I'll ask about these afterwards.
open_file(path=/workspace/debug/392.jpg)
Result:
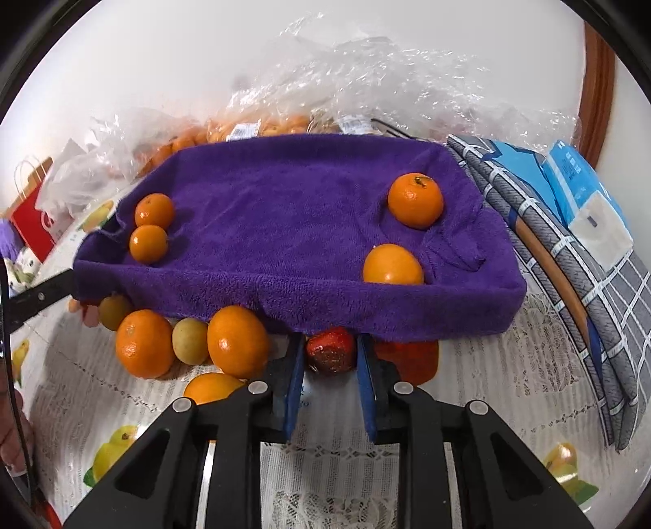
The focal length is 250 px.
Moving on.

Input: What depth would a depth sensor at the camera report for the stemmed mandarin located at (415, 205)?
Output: 16.3 cm
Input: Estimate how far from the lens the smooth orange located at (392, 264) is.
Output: 12.3 cm
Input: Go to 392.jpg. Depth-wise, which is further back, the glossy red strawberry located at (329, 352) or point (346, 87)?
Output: point (346, 87)
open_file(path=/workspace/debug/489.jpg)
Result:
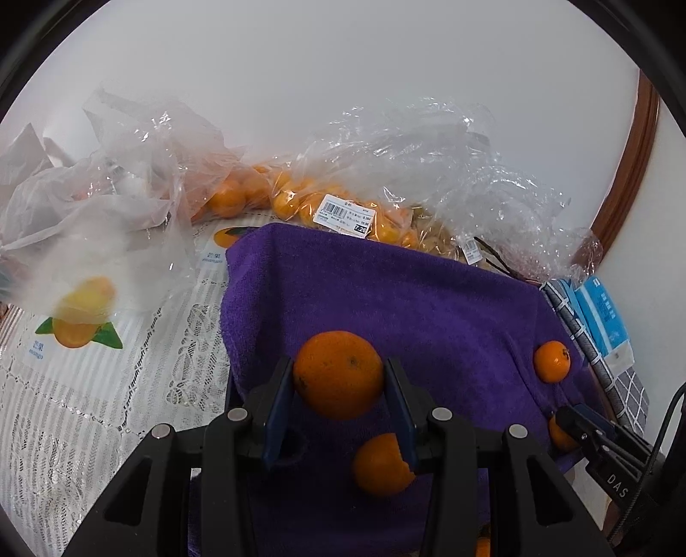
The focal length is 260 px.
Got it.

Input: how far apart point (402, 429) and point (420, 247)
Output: 23.4 cm
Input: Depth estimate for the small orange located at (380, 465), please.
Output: 9.6 cm
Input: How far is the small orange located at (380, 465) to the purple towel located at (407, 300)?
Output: 15.1 cm
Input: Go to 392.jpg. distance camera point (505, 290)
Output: 10.3 cm
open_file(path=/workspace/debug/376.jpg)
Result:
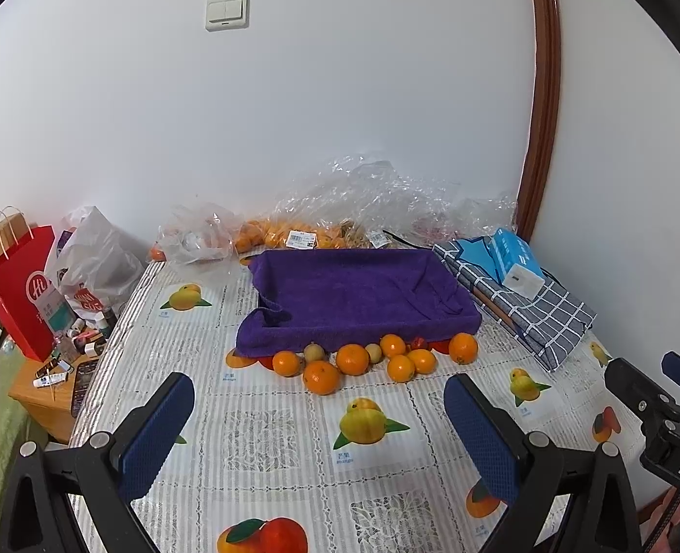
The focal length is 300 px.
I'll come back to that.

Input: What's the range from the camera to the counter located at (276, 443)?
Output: 27.0 cm
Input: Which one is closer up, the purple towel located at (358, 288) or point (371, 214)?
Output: the purple towel located at (358, 288)
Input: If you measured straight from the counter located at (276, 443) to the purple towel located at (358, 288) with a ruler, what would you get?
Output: 29.8 cm
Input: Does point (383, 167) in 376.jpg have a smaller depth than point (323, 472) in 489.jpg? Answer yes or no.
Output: no
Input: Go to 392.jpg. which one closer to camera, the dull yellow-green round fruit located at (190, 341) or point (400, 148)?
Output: the dull yellow-green round fruit located at (190, 341)
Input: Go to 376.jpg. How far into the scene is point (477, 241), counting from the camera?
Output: 62.1 cm
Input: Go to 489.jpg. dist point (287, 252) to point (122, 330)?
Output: 13.3 cm
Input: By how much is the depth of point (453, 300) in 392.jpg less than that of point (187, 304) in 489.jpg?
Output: 5.7 cm
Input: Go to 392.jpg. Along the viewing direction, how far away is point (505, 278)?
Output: 11.6 cm
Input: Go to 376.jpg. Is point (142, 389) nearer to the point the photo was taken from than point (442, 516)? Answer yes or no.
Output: no
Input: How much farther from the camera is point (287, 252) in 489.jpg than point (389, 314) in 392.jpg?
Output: 7.7 cm
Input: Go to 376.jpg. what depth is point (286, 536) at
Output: 18.7 cm
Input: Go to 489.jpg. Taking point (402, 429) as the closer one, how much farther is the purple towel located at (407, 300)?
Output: 14.5 cm
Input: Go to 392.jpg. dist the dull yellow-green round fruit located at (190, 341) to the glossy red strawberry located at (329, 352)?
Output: 7.1 cm
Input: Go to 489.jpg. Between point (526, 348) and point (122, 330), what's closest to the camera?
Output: point (122, 330)
